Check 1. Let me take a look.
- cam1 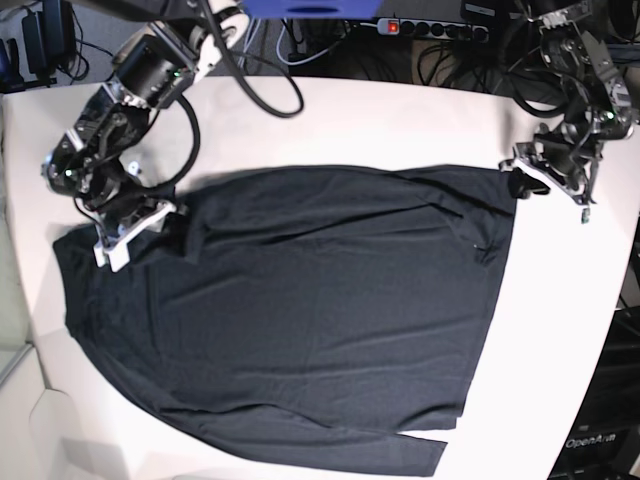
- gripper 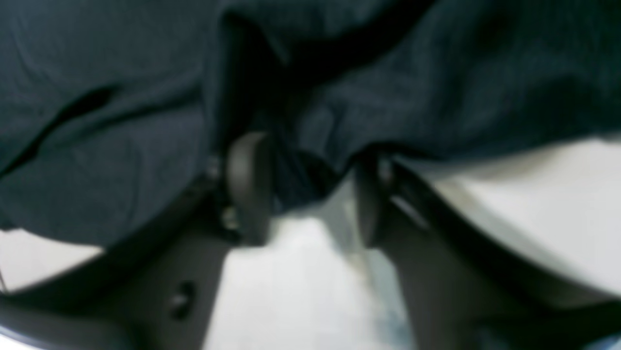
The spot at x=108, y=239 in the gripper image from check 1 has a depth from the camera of 19 cm.
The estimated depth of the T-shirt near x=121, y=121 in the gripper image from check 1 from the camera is 17 cm.
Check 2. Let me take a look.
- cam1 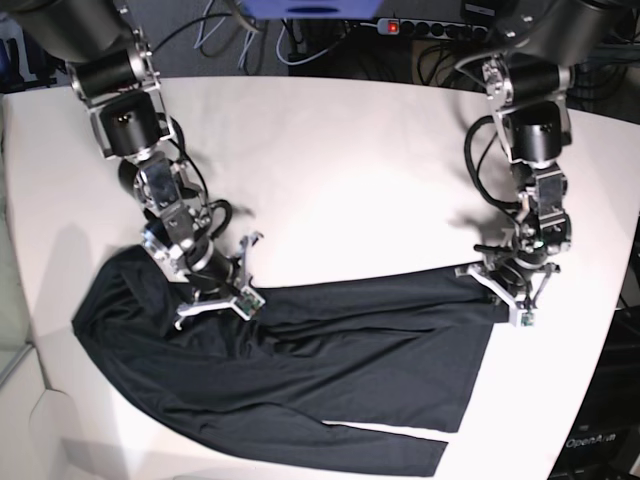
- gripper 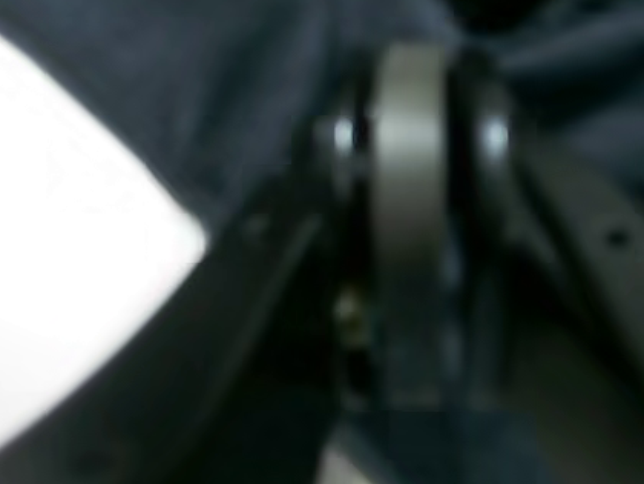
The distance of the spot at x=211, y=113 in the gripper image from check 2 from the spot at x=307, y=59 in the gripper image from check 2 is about 2 cm.
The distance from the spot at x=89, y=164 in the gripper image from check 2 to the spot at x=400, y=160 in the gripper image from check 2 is 5 cm.
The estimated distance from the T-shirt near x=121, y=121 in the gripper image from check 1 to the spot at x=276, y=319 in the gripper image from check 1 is 16 cm.
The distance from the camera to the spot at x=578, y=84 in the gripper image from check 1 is 8 cm.
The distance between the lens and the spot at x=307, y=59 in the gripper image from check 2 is 14 cm.
